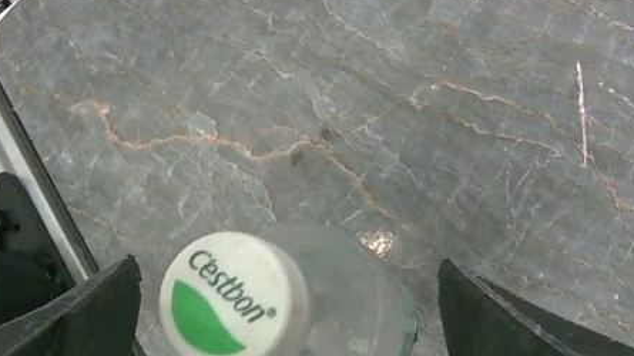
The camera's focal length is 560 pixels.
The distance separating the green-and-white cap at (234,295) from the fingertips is 3 cm.
